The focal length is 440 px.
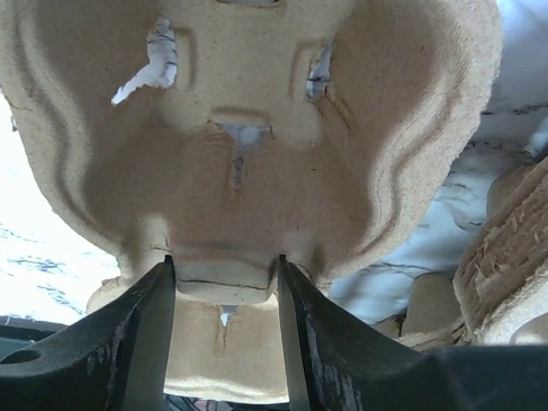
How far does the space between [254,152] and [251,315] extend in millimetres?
71

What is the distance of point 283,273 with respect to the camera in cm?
13.4

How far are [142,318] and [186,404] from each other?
271 mm

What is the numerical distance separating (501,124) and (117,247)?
5.06 inches

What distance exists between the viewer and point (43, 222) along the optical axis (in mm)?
192

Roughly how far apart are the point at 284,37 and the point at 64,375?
9.8cm

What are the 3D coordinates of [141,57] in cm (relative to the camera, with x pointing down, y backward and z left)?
(-4.0, -12.0, 3.7)

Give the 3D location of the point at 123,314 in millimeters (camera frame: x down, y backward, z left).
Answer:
(24, -95, 33)

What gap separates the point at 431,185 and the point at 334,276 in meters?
0.043

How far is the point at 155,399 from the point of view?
0.116 meters

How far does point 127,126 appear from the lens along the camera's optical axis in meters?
0.126

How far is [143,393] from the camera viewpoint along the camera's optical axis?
102 mm

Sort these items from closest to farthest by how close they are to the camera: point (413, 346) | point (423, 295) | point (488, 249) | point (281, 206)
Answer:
point (488, 249)
point (281, 206)
point (413, 346)
point (423, 295)

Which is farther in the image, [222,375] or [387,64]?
[222,375]

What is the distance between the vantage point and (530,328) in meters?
0.144

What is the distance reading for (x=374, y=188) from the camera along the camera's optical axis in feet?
0.371

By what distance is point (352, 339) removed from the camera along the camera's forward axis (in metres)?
0.083

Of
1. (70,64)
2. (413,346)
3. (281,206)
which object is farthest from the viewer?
(413,346)

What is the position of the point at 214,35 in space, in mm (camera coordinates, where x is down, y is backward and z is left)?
(-46, -120, 16)

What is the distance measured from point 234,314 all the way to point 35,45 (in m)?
0.126

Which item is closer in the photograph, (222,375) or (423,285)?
(222,375)

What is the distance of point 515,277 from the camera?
111 millimetres

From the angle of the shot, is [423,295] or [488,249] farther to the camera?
[423,295]
